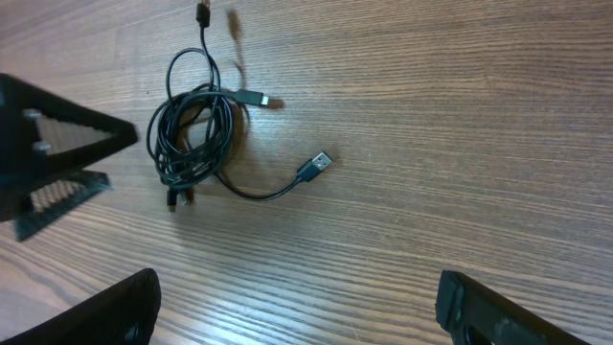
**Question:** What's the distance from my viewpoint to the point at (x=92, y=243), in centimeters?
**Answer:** roughly 39.0 cm

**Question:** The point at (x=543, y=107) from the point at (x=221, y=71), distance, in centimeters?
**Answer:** roughly 27.1 cm

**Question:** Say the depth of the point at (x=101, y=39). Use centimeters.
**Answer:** roughly 39.7 cm

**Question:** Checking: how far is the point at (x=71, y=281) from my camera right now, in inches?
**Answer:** roughly 16.0 in

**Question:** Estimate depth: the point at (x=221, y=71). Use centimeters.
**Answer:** roughly 31.3 cm

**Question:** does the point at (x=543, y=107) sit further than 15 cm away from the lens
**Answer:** yes

